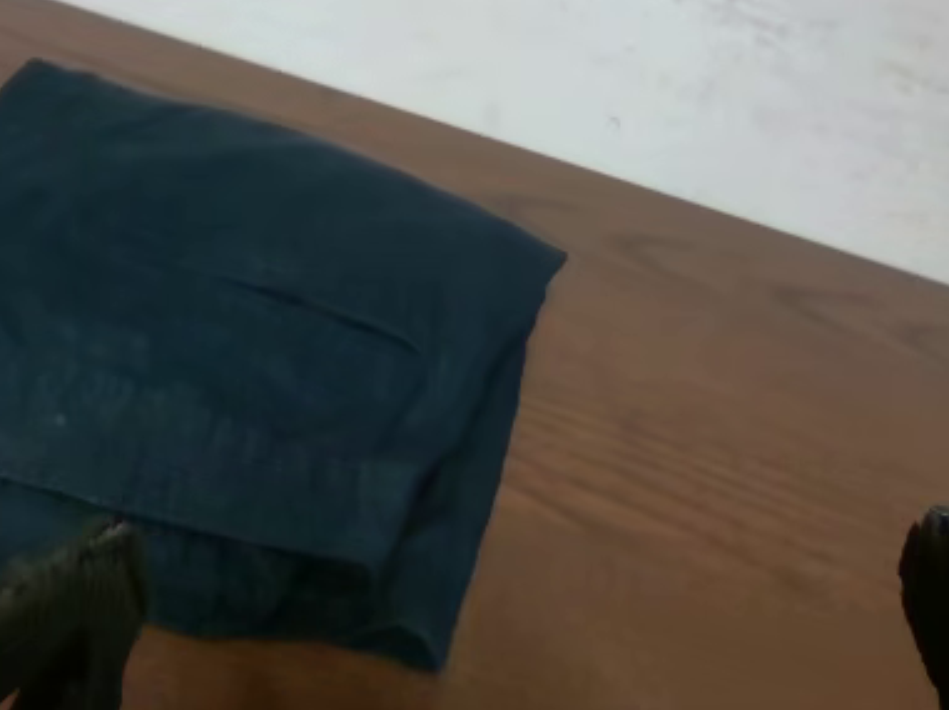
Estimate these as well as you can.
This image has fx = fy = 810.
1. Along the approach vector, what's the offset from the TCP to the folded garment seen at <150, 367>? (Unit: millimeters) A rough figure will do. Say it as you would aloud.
one hundred fifty-six millimetres
